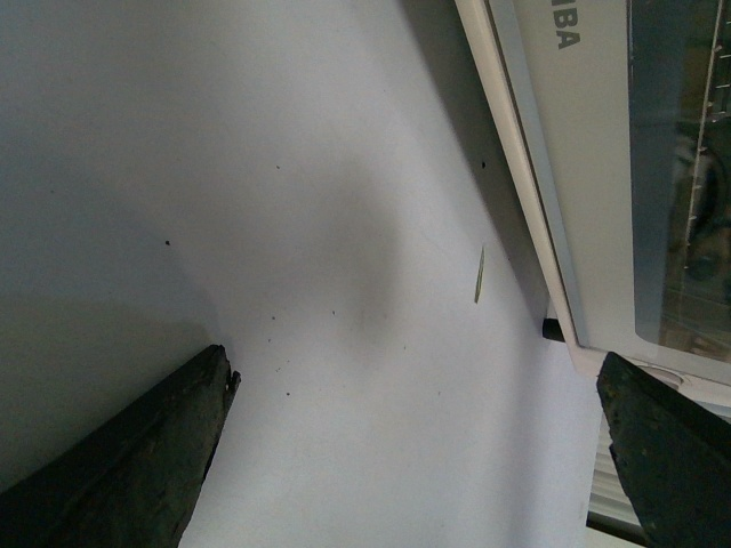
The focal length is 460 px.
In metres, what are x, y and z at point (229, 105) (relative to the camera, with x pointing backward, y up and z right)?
(-0.098, 0.038, -0.029)

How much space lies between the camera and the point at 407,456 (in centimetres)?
18.4

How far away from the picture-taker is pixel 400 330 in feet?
0.56

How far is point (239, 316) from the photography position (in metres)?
0.10

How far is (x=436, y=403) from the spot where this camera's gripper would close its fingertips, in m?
0.11

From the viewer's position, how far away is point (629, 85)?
0.13 meters

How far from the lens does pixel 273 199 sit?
0.11 metres

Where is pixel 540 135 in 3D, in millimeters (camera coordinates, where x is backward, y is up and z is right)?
(-162, 52, 63)

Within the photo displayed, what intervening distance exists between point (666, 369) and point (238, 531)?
29.0cm

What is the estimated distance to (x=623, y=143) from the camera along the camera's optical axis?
15.1 cm

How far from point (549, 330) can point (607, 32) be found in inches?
11.27

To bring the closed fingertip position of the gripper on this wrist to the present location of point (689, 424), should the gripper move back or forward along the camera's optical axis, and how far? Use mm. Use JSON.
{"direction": "back", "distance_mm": 26}

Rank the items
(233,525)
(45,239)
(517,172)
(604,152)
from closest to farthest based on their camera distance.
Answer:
(45,239) < (233,525) < (604,152) < (517,172)

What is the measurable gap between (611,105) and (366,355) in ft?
0.36

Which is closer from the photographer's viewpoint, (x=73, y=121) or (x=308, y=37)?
(x=73, y=121)

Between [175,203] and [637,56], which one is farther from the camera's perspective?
[637,56]

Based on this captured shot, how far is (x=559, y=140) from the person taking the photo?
0.527ft

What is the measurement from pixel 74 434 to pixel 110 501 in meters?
0.02

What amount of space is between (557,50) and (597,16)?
0.045 ft

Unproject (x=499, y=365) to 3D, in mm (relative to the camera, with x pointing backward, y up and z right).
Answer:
(-287, -54, 85)

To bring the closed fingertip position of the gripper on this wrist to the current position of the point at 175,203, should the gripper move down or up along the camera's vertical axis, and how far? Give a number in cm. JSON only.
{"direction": "up", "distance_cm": 3.6}

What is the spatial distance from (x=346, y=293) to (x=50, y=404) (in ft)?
0.27

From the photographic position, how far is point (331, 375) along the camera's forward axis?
0.449 feet

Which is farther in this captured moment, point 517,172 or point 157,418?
point 517,172

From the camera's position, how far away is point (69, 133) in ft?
0.24

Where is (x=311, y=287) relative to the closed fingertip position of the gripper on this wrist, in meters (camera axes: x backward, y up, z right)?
(-0.024, 0.020, -0.024)

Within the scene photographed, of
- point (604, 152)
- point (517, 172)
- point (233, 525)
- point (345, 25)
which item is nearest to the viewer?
point (233, 525)
